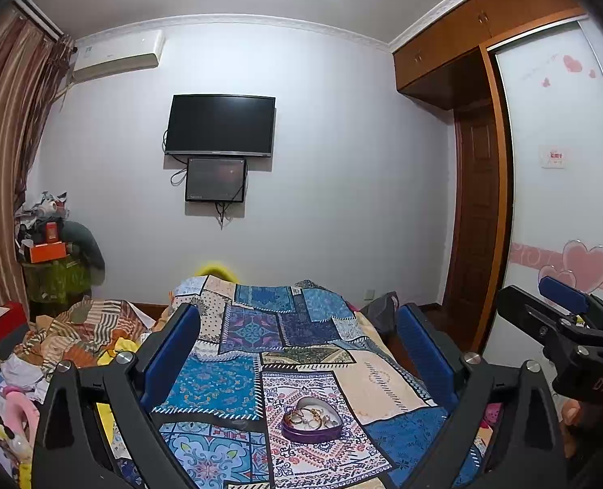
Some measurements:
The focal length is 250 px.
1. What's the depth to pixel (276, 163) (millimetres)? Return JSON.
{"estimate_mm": 1672}
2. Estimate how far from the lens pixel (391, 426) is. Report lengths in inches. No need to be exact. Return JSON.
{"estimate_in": 13}
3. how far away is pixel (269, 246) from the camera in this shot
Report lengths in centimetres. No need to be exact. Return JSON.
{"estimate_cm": 176}
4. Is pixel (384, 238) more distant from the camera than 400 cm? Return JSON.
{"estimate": false}
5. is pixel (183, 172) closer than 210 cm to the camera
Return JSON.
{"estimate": true}
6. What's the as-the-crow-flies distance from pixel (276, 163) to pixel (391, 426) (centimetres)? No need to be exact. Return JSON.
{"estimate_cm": 164}
